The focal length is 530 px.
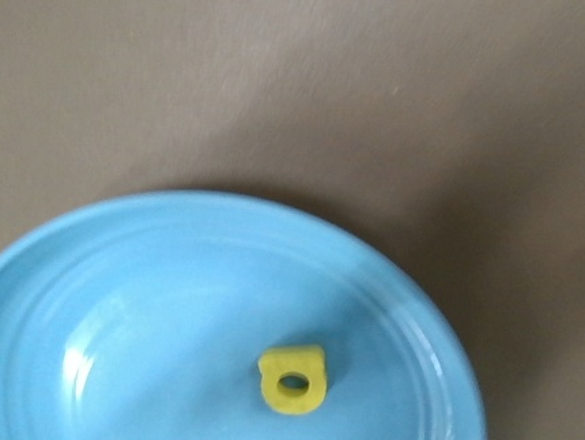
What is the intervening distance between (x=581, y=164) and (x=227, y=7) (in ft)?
0.424

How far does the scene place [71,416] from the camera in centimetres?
20.5

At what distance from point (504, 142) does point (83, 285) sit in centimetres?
15.4

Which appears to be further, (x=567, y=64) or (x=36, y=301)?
(x=36, y=301)

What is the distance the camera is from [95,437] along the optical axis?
0.207m

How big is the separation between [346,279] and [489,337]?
0.063 metres

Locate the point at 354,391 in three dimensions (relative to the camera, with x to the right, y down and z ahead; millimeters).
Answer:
(23, 64, 191)

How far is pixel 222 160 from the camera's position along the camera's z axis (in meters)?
0.187

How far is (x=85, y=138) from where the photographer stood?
0.190m

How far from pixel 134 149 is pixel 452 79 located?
0.110m

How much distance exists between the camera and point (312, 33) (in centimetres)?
17.6

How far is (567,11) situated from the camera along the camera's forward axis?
167mm

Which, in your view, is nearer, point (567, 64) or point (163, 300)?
point (567, 64)

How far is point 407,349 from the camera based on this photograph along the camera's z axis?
0.178m

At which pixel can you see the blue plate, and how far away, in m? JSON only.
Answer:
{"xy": [65, 342], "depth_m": 0.199}

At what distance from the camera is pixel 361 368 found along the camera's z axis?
18.8 centimetres

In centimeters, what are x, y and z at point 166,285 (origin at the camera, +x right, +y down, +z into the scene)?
(-4.4, 2.3, 19.0)
